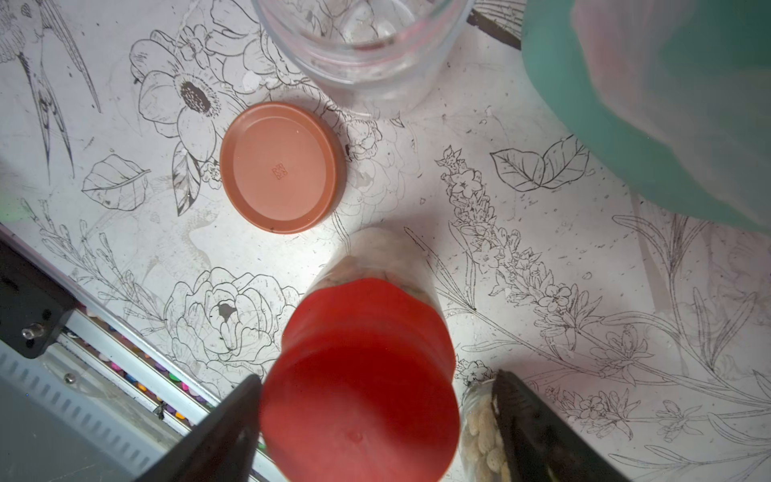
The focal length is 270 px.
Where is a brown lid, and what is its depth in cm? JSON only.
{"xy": [282, 159], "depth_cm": 17.9}
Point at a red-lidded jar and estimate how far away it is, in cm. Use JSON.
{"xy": [360, 417], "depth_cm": 7.9}
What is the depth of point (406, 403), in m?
0.078
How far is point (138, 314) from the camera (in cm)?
23.4
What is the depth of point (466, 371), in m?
0.227
